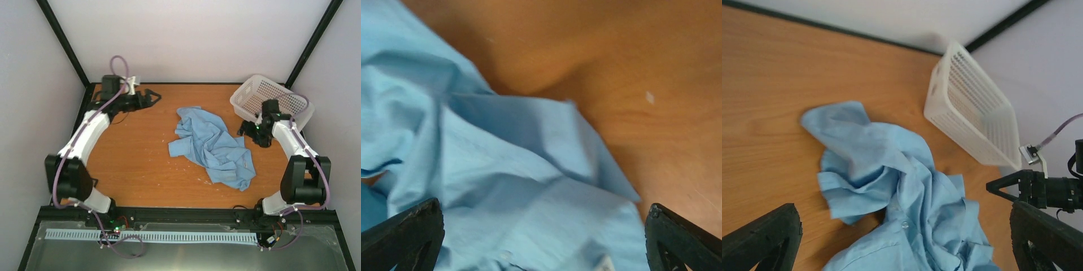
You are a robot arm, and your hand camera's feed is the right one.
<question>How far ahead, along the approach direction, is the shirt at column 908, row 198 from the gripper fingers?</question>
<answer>approx. 19.8 cm</answer>
